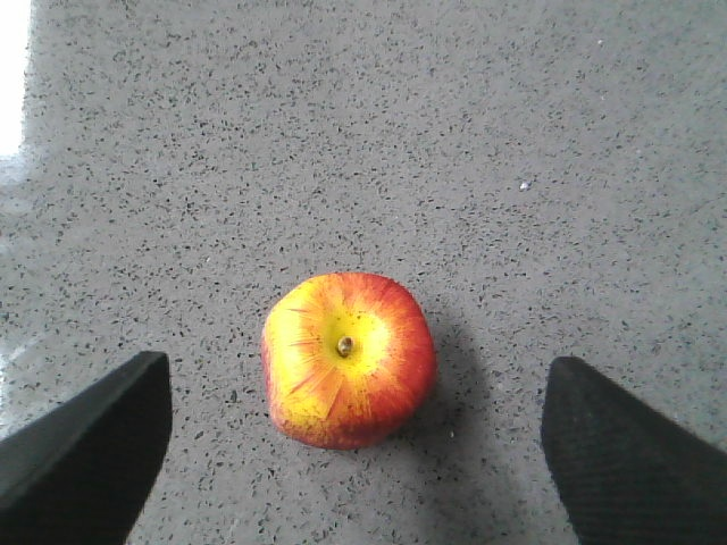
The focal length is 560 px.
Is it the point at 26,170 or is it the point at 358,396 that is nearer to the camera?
the point at 358,396

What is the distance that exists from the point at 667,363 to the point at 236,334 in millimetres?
214

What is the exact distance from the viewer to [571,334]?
0.937 ft

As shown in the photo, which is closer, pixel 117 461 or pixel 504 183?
pixel 117 461

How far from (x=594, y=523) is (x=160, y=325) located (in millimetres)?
223

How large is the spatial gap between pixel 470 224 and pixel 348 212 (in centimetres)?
6.8

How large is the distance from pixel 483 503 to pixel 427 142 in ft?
0.64

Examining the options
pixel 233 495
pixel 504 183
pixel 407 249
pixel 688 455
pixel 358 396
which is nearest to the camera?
pixel 688 455

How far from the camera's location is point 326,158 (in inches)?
12.62

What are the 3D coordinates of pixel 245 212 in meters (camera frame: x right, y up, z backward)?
(-0.062, 0.023, -0.301)

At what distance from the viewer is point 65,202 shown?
0.29 meters

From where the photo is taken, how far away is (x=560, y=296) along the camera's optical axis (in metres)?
0.29

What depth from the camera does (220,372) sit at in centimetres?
26.2

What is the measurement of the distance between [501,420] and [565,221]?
0.12 meters

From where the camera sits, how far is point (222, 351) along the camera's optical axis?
267 millimetres

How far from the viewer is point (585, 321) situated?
11.38 inches

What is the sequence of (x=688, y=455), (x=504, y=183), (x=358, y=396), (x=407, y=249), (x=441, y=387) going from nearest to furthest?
(x=688, y=455)
(x=358, y=396)
(x=441, y=387)
(x=407, y=249)
(x=504, y=183)

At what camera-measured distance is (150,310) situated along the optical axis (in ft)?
0.89

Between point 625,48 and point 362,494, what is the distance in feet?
1.08

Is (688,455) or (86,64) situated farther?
(86,64)

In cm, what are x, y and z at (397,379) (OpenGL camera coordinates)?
(1.3, -4.5, -20.3)

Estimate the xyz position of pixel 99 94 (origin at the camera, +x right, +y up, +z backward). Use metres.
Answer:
(-0.152, 0.094, -0.327)

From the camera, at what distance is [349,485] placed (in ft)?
0.81
